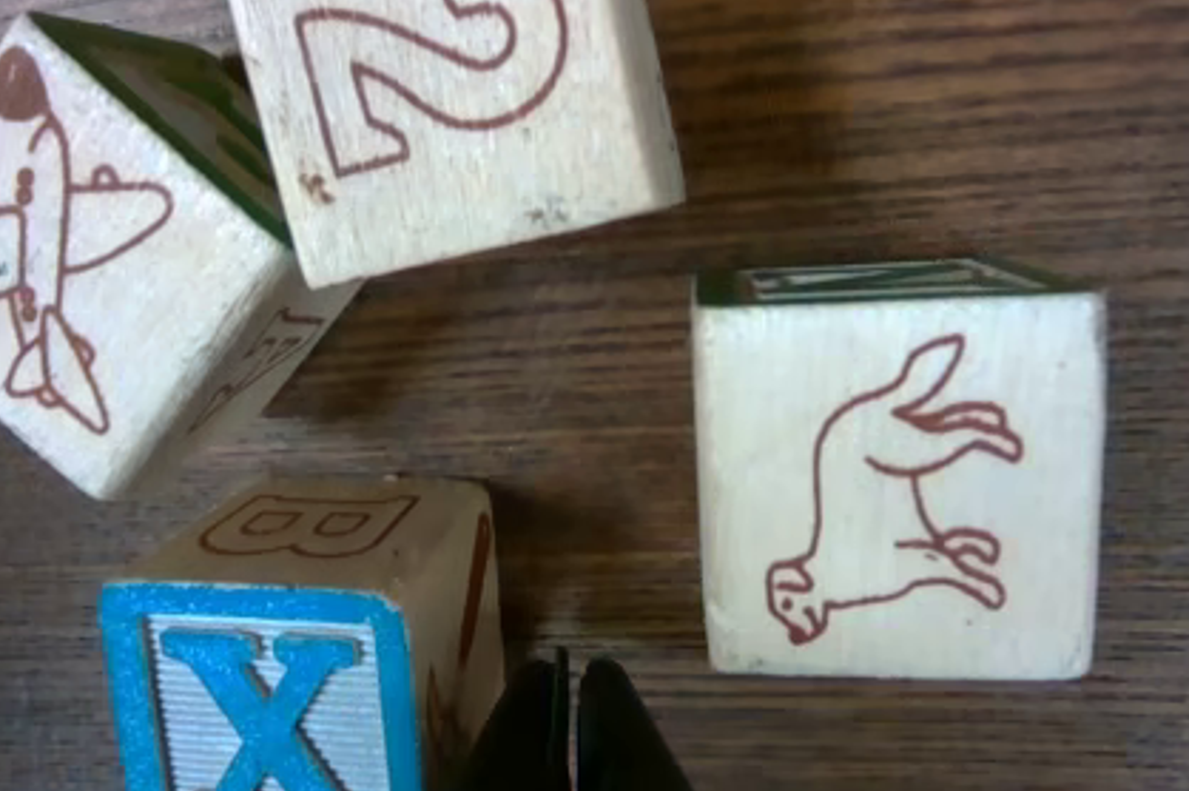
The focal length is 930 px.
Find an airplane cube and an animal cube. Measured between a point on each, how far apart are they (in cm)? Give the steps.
Airplane cube: pixel (83, 271), depth ≈ 7.5 cm
Animal cube: pixel (900, 379), depth ≈ 6.7 cm
Difference across the image ≈ 6.4 cm
Depth difference = 7.5 − 6.7 = 0.8 cm
Total distance = √(difference across the image² + depth difference²) = √(6.4² + 0.8²) = 6.4 cm
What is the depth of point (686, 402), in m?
0.10
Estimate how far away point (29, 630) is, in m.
0.12
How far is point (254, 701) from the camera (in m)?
0.08
